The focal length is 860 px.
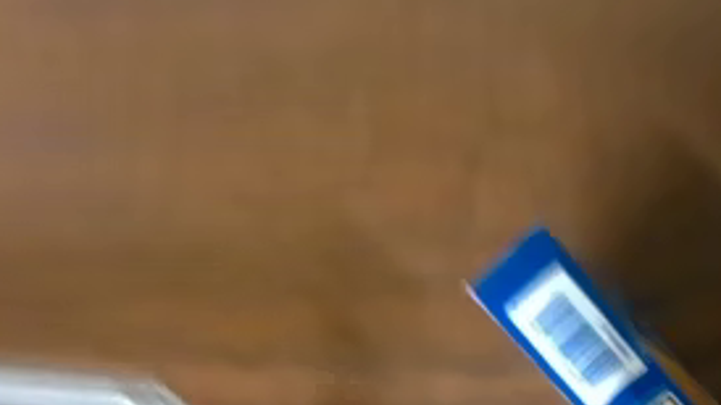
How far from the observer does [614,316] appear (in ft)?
0.672

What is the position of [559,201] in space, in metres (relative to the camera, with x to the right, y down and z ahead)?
(0.078, 0.000, 0.326)

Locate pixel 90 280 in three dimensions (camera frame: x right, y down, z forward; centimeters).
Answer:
(-11.2, 3.3, 39.9)

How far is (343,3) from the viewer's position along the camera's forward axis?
0.395 meters

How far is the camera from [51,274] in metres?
0.408

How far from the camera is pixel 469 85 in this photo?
35.7cm

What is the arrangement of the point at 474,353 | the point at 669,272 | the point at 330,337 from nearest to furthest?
the point at 669,272, the point at 474,353, the point at 330,337

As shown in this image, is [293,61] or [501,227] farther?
[293,61]

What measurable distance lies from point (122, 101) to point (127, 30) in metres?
0.038

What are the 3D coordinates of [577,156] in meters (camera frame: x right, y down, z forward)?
(0.086, -0.018, 0.328)

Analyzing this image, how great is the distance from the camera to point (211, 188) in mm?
390

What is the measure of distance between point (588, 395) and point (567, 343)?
0.045 ft

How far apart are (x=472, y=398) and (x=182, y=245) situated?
0.145m

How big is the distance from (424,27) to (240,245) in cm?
12.1

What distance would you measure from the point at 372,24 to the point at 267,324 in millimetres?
137

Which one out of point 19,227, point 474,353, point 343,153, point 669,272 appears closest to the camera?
point 669,272

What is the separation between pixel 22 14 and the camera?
1.540 ft

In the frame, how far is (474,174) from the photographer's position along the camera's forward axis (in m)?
0.343

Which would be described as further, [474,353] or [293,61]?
[293,61]

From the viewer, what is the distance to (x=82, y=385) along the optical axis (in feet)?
1.260

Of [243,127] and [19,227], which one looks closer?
[243,127]

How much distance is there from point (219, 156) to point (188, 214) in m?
0.028

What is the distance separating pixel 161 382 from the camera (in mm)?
370
